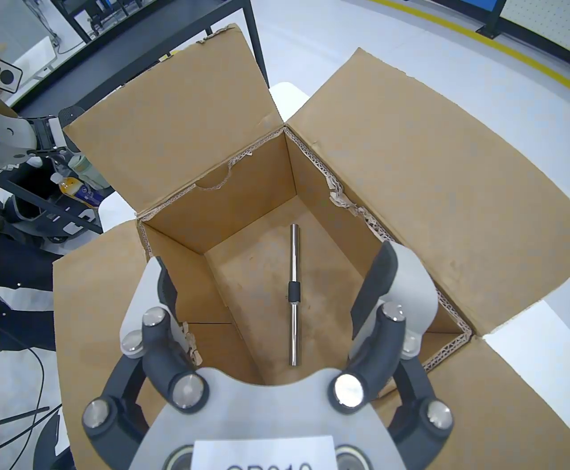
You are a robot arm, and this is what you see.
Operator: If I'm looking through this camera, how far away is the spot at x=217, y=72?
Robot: roughly 234 mm
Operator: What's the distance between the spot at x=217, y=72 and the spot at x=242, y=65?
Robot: roughly 30 mm
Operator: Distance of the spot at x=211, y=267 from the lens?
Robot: roughly 399 mm
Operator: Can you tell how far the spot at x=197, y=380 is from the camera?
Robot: roughly 56 mm
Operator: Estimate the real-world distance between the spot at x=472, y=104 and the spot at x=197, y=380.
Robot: roughly 1751 mm
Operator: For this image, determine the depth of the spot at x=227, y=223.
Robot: roughly 373 mm
